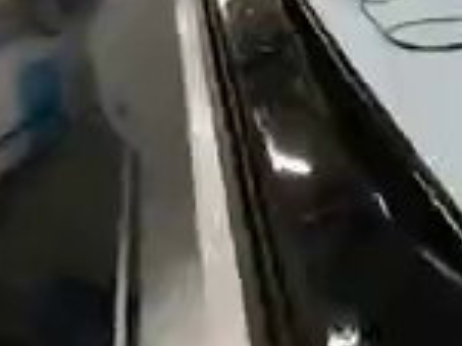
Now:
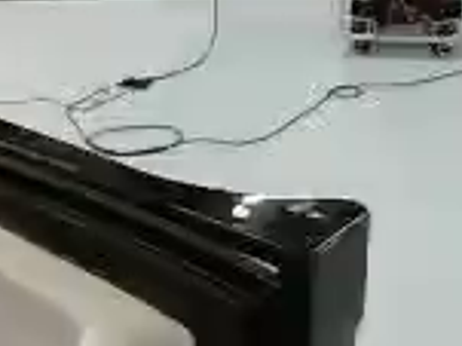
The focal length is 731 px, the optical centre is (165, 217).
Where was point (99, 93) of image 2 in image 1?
out of view
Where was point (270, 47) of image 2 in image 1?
out of view
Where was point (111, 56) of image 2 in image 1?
out of view
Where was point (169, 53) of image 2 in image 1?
out of view
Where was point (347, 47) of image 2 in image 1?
out of view
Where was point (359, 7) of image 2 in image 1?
out of view
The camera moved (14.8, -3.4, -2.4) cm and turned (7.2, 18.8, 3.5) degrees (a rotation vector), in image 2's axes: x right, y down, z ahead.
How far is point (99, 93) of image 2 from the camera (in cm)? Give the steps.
Match in image 1: out of view, so can't triangulate
Depth by eye ≈ 294.2 cm
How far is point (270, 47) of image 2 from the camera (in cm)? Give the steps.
Match in image 1: out of view, so can't triangulate
Depth by eye ≈ 338.0 cm
